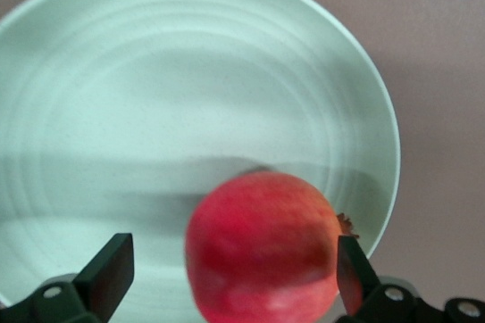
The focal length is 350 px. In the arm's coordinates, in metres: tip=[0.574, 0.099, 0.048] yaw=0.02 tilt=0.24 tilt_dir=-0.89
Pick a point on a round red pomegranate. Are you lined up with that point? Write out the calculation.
Round red pomegranate: at (263, 250)
Where the gripper would land: (238, 243)
Offset right in the image ≈ 0.009 m
Offset up in the image ≈ 0.011 m (measured in the arm's xy plane; from this camera angle, the point appears below the landing spot)
Image right, in the arm's axes = (cos(yaw), sin(yaw)) = (cos(0.02), sin(0.02)) = (1.000, 0.020)
Image up, in the arm's axes = (-sin(yaw), cos(yaw)) = (-0.020, 1.000)
Move = offset right · image right + offset up · image up = 0.009 · (1.000, 0.020) + 0.011 · (-0.020, 1.000) = (0.009, 0.011) m
Target = tip + move = (0.574, 0.099) + (0.009, 0.011) = (0.583, 0.110) m
Distance to move = √(0.009² + 0.011²) = 0.014 m
Lined up (within 0.02 m)? 0.014 < 0.02, so yes
